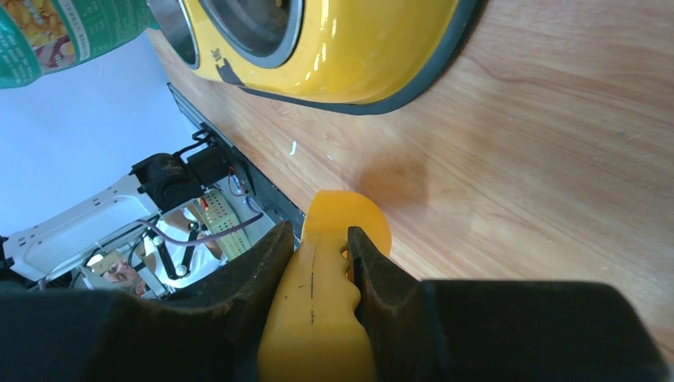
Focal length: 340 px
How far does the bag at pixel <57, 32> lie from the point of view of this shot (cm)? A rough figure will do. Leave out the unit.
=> 31
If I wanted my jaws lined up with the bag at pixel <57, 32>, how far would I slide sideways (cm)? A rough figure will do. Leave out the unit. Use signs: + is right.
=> -25
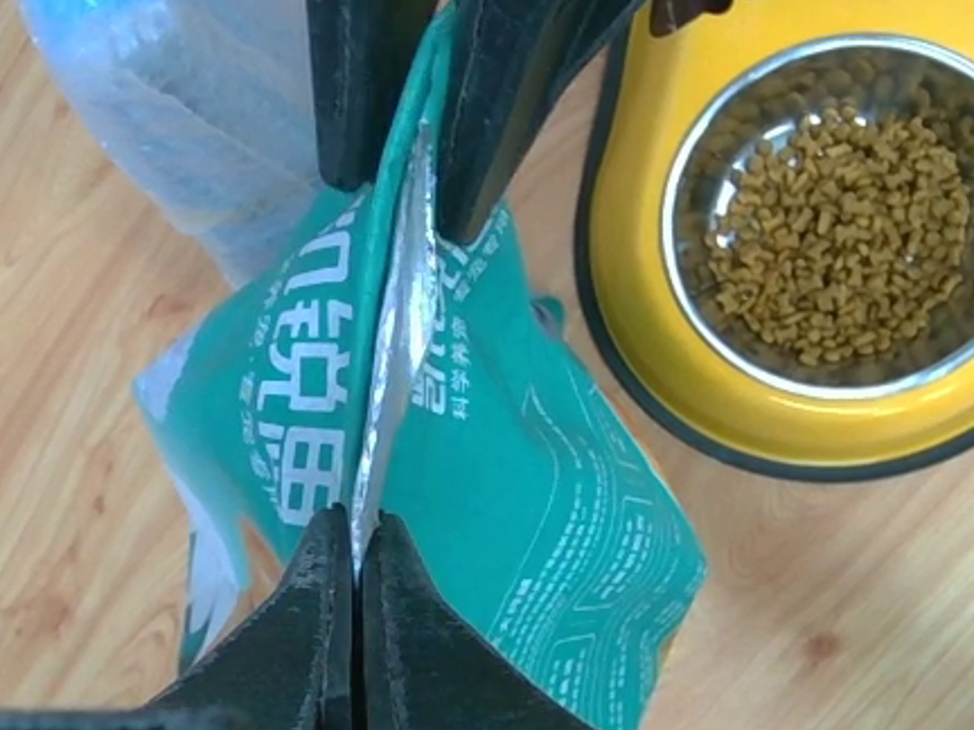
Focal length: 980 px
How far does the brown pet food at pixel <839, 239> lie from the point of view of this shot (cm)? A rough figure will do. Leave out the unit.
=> 39
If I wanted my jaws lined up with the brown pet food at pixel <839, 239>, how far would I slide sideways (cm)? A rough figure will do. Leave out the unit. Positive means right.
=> 19
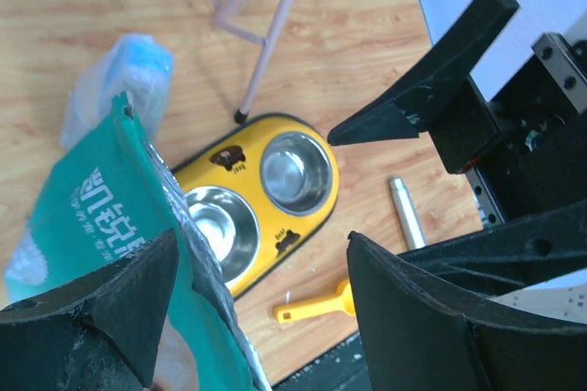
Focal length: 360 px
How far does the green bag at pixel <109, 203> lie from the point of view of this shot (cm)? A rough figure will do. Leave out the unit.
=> 19
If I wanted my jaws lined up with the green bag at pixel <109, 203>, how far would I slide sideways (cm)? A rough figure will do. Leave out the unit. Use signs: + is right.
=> -8
